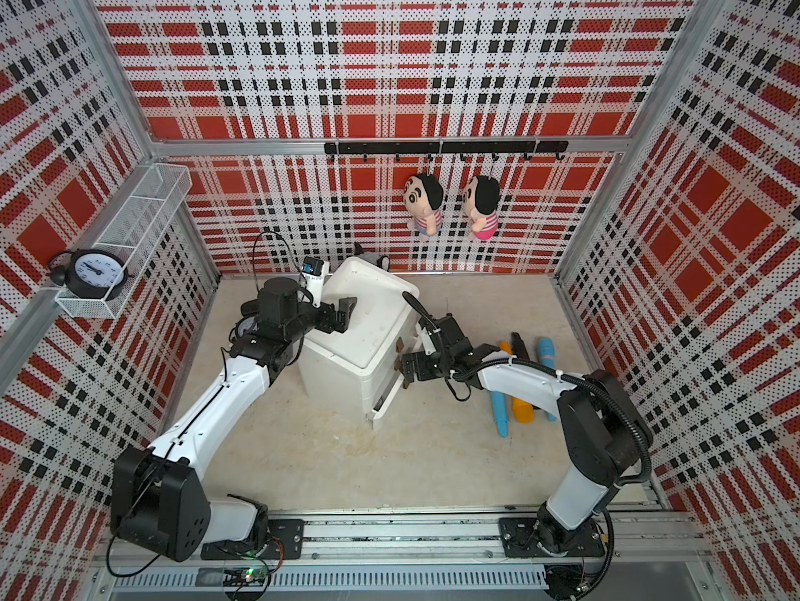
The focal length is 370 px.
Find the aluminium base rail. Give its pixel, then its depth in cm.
(454, 557), 73.5 cm
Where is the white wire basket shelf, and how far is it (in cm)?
(133, 231), 80.2 cm
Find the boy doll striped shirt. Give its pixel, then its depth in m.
(423, 193), 0.929 m
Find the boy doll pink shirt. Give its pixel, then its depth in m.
(482, 193), 0.954 m
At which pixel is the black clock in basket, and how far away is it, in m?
(96, 273), 0.650 m
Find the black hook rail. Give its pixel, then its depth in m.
(525, 147), 0.906 m
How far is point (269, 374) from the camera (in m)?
0.570
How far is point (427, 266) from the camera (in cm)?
127.7
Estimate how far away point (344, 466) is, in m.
0.844
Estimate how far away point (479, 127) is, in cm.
90.1
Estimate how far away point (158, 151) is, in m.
0.910
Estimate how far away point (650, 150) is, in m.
0.886
